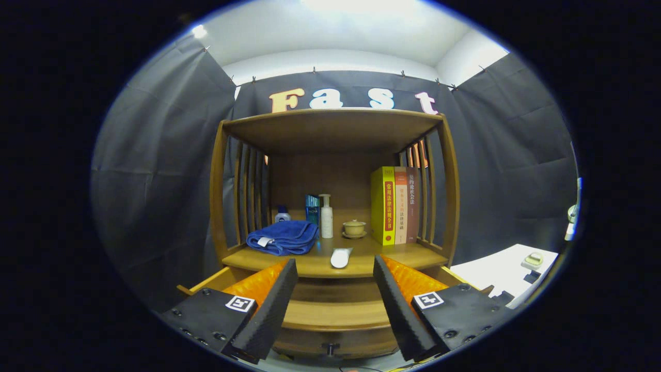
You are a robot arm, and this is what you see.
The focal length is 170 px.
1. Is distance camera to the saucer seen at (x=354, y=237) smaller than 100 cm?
Yep.
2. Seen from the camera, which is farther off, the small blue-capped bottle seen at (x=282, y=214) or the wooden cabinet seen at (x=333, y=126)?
small blue-capped bottle
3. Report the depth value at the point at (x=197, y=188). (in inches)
28.9
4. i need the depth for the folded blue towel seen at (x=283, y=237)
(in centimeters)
43.7
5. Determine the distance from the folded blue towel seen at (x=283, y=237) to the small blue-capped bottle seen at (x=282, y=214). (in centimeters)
22.8
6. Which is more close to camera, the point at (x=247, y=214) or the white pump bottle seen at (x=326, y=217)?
point at (x=247, y=214)
